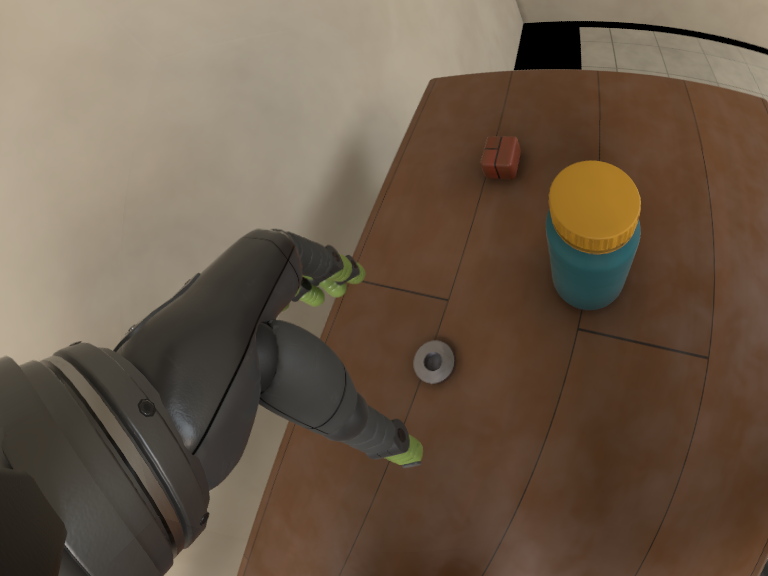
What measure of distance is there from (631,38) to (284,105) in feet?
6.966

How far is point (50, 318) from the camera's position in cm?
28.4

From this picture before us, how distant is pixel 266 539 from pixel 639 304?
52.6 cm

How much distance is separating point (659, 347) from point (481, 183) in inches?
10.85

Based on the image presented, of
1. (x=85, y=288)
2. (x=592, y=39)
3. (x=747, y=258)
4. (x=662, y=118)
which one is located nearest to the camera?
(x=747, y=258)

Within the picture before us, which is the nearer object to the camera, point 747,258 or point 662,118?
point 747,258

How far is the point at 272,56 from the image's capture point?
18.81 inches

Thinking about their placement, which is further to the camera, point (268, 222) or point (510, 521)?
point (268, 222)

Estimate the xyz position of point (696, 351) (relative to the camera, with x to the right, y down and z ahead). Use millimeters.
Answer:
(284, 58, 208)

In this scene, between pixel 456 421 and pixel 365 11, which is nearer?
pixel 456 421

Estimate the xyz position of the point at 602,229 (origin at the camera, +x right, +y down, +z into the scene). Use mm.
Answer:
(135, -36, 176)

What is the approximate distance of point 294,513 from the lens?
34.7 centimetres

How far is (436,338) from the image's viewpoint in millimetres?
348

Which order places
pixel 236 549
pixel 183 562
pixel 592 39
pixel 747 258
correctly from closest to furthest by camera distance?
pixel 747 258 → pixel 183 562 → pixel 236 549 → pixel 592 39

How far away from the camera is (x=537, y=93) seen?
0.397 metres

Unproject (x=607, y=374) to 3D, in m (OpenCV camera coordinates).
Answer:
(0.201, 0.078, 0.249)

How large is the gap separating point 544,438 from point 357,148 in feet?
2.185

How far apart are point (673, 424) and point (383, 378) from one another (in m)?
0.301

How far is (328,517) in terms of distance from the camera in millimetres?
325

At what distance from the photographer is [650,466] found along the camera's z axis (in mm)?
197

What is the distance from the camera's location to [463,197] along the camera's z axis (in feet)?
1.300

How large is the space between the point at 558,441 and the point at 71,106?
2.184 feet

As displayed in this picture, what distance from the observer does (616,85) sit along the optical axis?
13.19 inches
